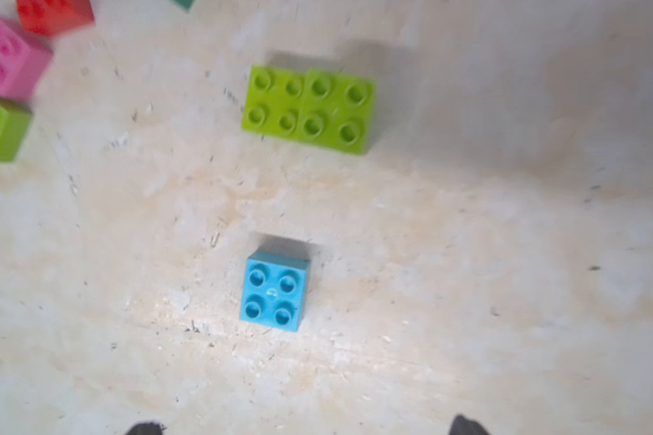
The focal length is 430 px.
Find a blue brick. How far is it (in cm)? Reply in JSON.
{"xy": [276, 276], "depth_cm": 22.3}
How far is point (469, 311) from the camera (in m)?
0.225
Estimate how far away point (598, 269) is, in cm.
21.3
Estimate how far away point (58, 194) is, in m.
0.257
